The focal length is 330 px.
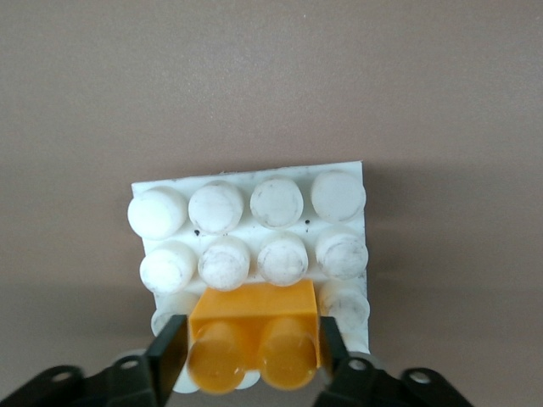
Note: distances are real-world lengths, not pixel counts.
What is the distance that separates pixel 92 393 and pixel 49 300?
0.13m

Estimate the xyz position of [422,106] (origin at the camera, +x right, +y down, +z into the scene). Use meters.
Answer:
(0.081, -0.055, 0.178)

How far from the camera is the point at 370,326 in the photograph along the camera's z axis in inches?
8.21

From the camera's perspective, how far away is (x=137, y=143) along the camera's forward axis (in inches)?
7.22

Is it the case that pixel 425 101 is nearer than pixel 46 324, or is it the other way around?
pixel 425 101

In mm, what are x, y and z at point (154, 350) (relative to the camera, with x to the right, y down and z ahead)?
(-45, 54, 123)

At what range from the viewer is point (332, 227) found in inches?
7.26

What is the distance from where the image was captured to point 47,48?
0.17 metres

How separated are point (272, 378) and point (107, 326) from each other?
0.419ft

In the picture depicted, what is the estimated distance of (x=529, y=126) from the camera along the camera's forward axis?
0.592 ft

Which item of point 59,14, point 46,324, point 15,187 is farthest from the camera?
point 46,324

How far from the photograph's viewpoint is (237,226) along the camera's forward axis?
0.19 metres

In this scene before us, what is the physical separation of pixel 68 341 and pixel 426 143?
0.829 feet

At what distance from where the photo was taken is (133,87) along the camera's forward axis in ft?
0.58

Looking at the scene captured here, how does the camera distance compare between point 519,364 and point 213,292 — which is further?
point 519,364

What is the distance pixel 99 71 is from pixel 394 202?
178mm

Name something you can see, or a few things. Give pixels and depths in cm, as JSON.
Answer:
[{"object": "yellow block", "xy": [254, 331], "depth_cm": 15.6}]

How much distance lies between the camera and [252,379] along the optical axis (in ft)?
0.63
